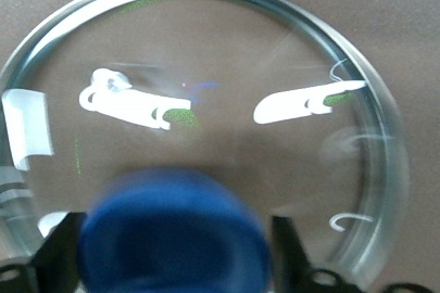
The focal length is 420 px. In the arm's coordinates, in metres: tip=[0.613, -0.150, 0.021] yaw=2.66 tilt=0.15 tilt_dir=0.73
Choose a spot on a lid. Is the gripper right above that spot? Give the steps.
Lid: at (190, 150)
Going straight down, the gripper lands at: (178, 247)
Gap right in the image ≈ 0.004 m
Gap up in the image ≈ 0.033 m
Image right, in the arm's axes = (cos(yaw), sin(yaw)) = (cos(2.66), sin(2.66)) = (-0.886, 0.463)
Image up, in the arm's axes = (-sin(yaw), cos(yaw)) = (-0.463, -0.886)
Move = gap right × image right + gap up × image up = 0.004 × (-0.886, 0.463) + 0.033 × (-0.463, -0.886) = (-0.019, -0.027) m
New position = tip + move = (0.613, -0.150) + (-0.019, -0.027) = (0.594, -0.177) m
Length of the move = √((-0.019)² + (-0.027)²) = 0.033 m
Lined up (within 0.02 m)? 0.033 ≥ 0.02, so no
